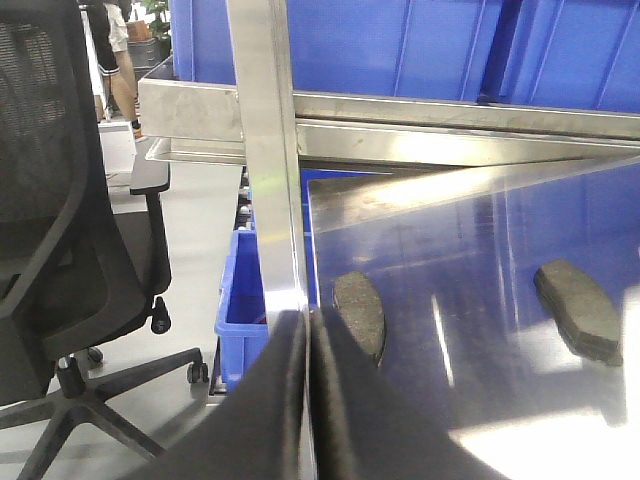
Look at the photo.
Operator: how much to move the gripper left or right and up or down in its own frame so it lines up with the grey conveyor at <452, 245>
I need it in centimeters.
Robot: right by 13.8, down by 11.9
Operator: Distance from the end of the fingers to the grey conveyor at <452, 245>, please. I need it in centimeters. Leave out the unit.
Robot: 35.8
